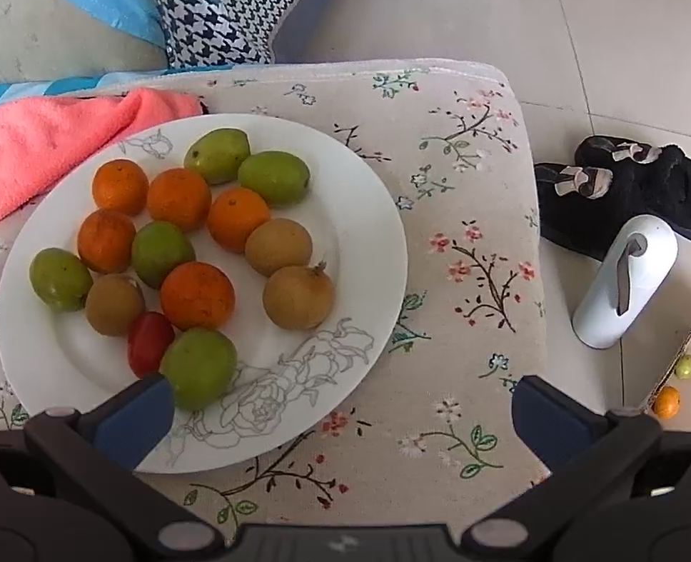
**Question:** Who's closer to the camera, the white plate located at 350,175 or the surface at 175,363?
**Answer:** surface at 175,363

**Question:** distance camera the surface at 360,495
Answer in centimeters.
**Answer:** 19.3

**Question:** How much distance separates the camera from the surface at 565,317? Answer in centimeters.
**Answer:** 58.9

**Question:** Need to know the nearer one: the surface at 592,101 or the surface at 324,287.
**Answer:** surface at 324,287

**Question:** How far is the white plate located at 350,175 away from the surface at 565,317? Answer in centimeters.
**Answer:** 42.2

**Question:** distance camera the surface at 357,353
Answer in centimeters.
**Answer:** 21.1

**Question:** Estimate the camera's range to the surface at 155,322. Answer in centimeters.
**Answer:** 21.2

